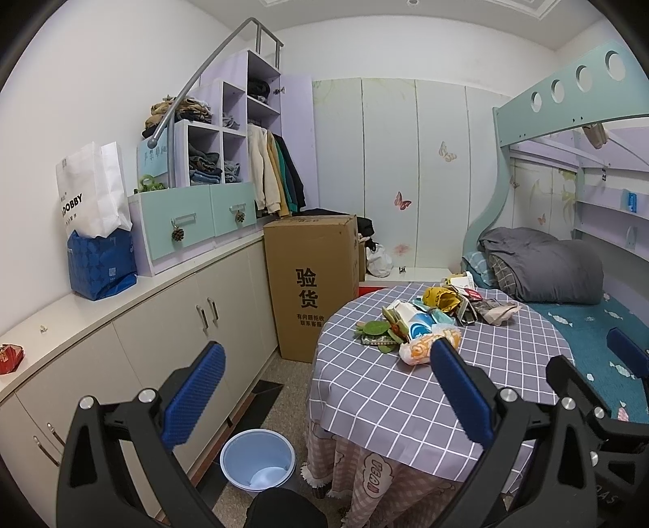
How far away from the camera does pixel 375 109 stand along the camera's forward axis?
59.44 inches

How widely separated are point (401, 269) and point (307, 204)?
0.835 metres

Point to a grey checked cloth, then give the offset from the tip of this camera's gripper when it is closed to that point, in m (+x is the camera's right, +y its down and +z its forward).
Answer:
[385, 390], offset (0.090, 0.145, 0.208)

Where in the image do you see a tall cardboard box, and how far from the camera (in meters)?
(310, 284), 1.267 meters

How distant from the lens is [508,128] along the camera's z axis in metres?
1.124

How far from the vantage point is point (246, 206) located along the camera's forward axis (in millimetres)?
1247

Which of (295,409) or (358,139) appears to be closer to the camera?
(295,409)

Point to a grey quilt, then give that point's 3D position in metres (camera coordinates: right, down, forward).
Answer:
[540,268], at (1.158, -0.014, 0.983)

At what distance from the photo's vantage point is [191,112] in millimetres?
798

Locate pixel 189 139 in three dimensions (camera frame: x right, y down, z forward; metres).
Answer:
(-0.642, -0.617, 0.917)

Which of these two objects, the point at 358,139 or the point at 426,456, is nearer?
the point at 426,456

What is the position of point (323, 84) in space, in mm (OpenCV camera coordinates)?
(-26, -1424, 1518)

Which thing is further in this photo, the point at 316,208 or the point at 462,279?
the point at 316,208

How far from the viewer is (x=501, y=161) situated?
137.2 centimetres

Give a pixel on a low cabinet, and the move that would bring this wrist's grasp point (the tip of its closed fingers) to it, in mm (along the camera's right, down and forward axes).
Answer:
(170, 321), offset (-500, 127, 549)

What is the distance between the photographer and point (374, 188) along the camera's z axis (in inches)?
67.31

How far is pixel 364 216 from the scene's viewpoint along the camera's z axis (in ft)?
5.887

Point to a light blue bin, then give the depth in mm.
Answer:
(258, 460), 721 mm

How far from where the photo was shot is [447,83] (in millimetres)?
1303

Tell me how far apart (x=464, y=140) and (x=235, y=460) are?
2222 millimetres

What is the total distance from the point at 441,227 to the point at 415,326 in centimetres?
146.3

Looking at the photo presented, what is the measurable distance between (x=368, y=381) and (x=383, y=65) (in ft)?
6.663
